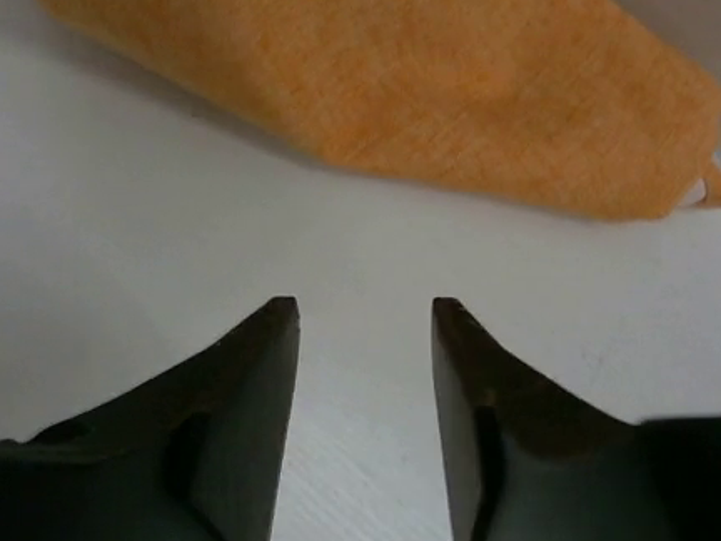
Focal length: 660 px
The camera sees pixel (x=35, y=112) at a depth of 27 centimeters.
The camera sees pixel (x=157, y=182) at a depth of 28 centimeters.
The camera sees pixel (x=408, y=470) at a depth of 29 centimeters.
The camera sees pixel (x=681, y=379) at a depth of 36 centimeters.
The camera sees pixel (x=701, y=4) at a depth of 36 centimeters.
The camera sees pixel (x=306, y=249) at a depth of 30 centimeters.
